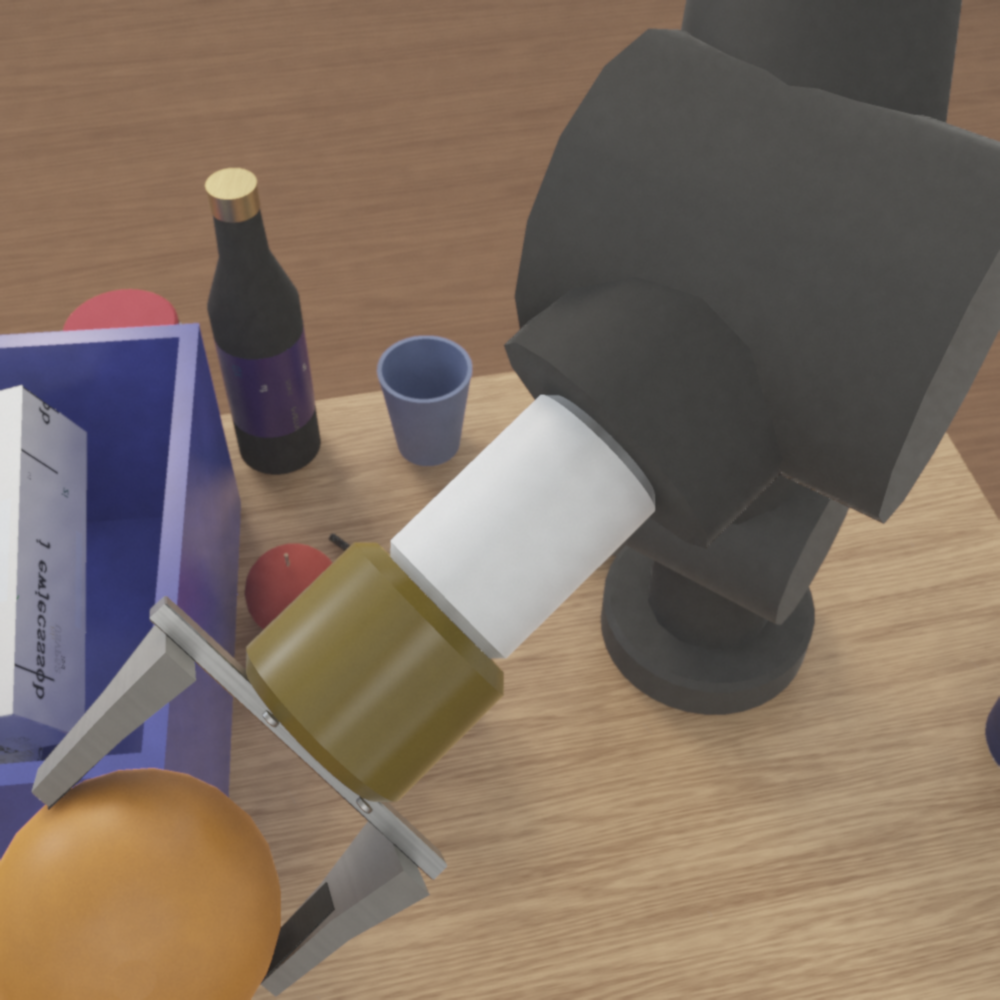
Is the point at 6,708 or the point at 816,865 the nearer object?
the point at 6,708

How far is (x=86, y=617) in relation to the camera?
2.724 ft

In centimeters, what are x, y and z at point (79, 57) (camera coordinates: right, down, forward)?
(-92.6, -97.5, 279.5)

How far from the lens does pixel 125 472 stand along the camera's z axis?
33.30 inches

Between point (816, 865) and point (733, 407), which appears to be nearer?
point (733, 407)

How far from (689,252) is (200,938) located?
20.5 cm

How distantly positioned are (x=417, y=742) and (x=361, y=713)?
0.018 metres

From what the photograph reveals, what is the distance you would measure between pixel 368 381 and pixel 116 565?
1.328m

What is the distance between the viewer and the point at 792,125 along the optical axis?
12.35 inches

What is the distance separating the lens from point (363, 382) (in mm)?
2160

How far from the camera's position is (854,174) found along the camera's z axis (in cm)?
30.4

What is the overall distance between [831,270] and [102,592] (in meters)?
0.653

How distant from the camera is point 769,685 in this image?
0.774m

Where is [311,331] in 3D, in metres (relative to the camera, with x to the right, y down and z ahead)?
(-0.333, -0.298, 2.240)

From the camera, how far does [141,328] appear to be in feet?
2.504

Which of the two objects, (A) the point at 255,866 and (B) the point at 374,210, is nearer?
(A) the point at 255,866

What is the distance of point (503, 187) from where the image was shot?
2.508 meters
